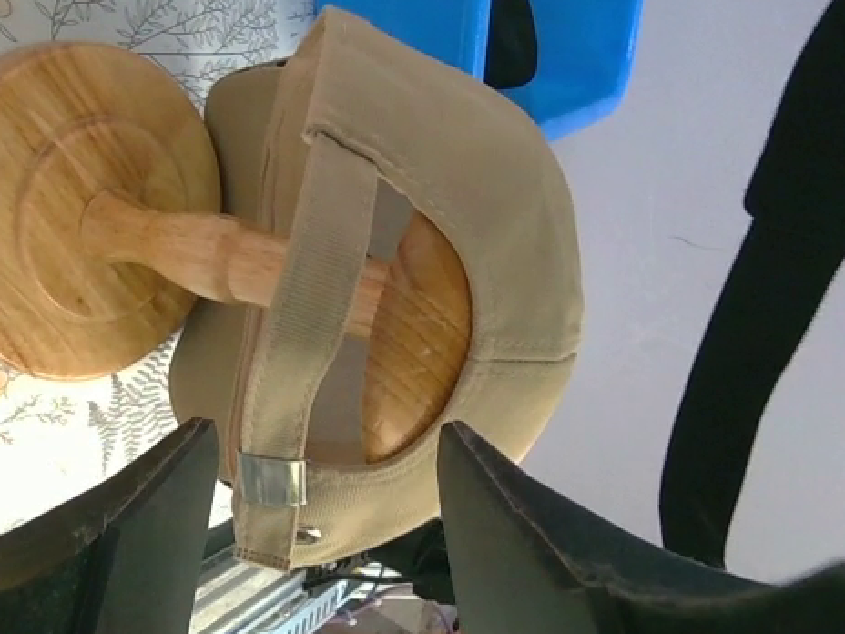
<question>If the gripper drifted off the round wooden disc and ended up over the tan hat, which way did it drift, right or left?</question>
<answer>right</answer>
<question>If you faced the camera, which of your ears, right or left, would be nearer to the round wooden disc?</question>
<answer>right</answer>
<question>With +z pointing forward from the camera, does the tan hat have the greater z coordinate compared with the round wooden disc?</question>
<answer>no</answer>
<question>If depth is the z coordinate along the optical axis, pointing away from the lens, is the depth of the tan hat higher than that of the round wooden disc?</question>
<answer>no</answer>
